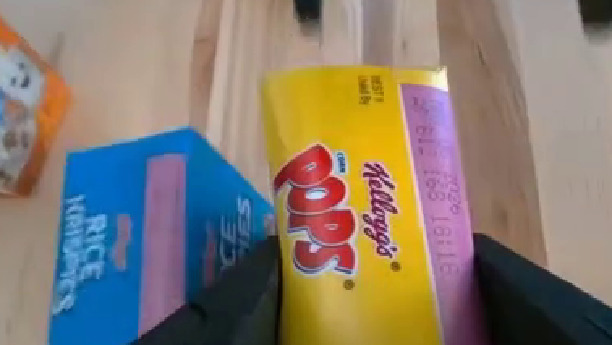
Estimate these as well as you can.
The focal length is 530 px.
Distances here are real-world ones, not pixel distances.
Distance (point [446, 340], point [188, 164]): 7.9 centimetres.
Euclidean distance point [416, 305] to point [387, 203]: 1.9 centimetres.
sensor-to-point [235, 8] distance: 33.3 centimetres.
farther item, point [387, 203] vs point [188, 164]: Point [188, 164].
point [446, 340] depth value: 8.9 centimetres.
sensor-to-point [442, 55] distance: 29.7 centimetres.
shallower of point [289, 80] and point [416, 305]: Point [416, 305].
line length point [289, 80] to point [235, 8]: 24.1 centimetres.
